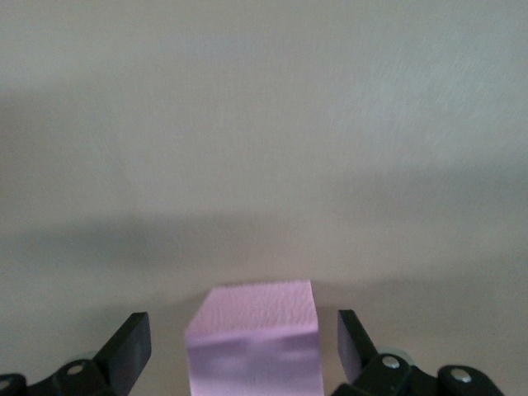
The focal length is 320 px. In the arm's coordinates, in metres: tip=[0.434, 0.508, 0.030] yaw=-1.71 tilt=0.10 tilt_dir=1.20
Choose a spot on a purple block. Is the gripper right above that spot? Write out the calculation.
Purple block: at (252, 336)
Going straight down, the gripper lands at: (245, 315)
Offset right in the image ≈ 0.007 m
Offset up in the image ≈ 0.004 m
Image right, in the arm's axes = (cos(yaw), sin(yaw)) = (cos(-1.71), sin(-1.71)) = (-0.139, -0.990)
Image up, in the arm's axes = (-sin(yaw), cos(yaw)) = (0.990, -0.139)
Move = offset right * image right + offset up * image up = 0.007 * (-0.139, -0.990) + 0.004 * (0.990, -0.139) = (0.003, -0.007) m
Goal = tip + move = (0.434, 0.508) + (0.003, -0.007) = (0.437, 0.501) m
Distance to move = sqrt(0.003^2 + (-0.007)^2) = 0.008 m
Lined up (within 0.02 m)? 0.008 < 0.02, so yes
